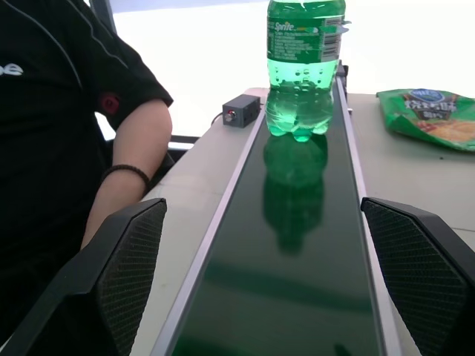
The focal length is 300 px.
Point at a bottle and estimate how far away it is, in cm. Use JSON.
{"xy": [306, 30], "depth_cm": 23.4}
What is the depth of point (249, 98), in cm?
48.8
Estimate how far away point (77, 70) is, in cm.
48.0
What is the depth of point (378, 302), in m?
0.127
